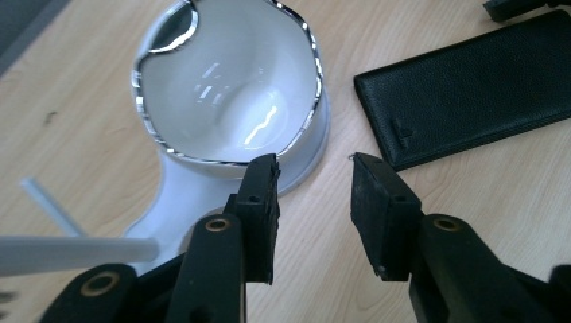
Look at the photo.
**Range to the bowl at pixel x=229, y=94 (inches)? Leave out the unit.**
10.7

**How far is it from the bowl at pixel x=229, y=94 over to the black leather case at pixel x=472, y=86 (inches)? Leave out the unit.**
8.4

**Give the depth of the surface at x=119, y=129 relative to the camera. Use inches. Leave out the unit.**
11.9

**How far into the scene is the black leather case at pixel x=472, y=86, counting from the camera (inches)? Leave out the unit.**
9.7

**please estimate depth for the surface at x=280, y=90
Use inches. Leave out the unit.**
10.5

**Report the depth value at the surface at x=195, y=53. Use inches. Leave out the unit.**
8.6

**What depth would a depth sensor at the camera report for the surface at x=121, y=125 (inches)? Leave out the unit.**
11.9

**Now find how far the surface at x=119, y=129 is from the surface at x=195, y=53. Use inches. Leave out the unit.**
5.6

